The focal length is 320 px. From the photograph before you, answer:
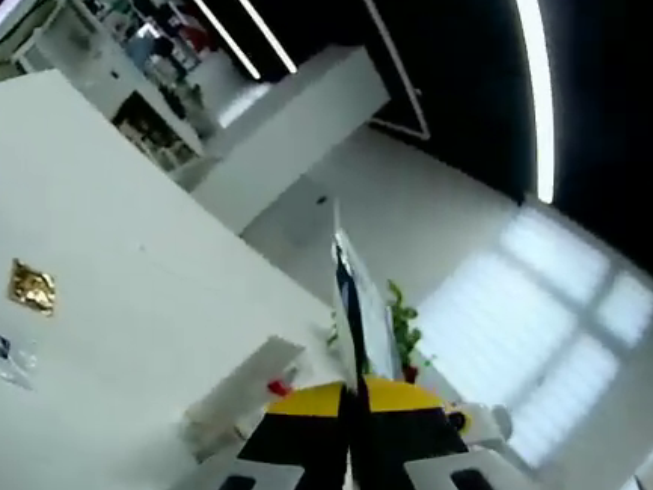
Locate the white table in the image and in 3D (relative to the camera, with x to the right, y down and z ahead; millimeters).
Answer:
(110, 219), at (-423, -45, 523)

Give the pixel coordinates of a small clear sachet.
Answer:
(5, 352)

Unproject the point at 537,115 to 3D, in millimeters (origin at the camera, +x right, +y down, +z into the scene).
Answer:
(1376, -842, 1638)

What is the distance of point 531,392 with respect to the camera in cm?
185.3

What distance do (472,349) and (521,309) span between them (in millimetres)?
509

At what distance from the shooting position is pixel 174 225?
2.660ft

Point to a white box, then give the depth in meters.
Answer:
(239, 392), 0.306 meters

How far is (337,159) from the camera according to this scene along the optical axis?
408.2 cm

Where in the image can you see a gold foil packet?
(32,285)

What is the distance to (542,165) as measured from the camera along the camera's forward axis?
1.977 metres

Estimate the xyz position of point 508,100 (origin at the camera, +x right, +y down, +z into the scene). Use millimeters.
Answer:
(1569, -1245, 2238)

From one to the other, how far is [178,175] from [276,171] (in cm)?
149.7

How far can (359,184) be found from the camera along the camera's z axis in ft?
12.054

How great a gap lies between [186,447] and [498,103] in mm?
3083

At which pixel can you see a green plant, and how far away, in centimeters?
[404,324], 117.8 centimeters

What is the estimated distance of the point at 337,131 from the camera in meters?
3.222

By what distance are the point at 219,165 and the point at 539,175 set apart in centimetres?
279.6

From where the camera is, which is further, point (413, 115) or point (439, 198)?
point (413, 115)

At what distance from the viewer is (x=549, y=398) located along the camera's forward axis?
1.754 metres

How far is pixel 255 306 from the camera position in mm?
902

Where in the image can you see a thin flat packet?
(355, 302)

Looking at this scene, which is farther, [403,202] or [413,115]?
[413,115]

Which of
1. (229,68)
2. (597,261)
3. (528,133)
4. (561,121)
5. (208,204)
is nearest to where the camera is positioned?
(561,121)
